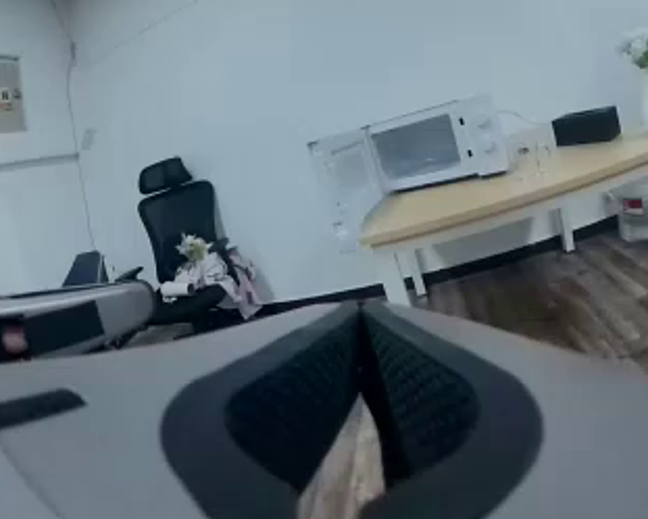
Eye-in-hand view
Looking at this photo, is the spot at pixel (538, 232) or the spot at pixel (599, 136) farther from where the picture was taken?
spot at pixel (538, 232)
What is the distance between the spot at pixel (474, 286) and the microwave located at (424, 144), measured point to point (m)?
1.08
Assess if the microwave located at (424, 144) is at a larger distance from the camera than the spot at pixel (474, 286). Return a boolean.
false
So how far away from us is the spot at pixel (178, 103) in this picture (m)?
1.81
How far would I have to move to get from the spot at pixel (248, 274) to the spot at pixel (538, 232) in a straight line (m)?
1.78
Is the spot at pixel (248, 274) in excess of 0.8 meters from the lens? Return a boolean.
true
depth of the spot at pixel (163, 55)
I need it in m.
1.71
